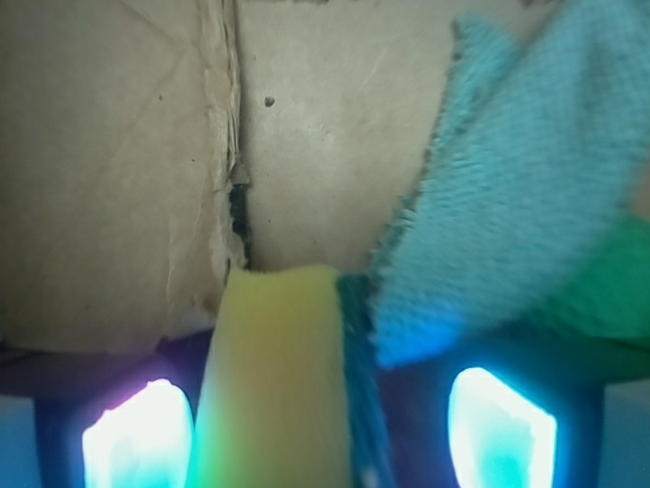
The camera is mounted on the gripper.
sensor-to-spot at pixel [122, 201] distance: 0.100m
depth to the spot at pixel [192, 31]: 0.096m
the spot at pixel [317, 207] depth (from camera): 0.100m
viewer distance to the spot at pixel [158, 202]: 0.099m
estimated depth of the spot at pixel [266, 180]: 0.100m
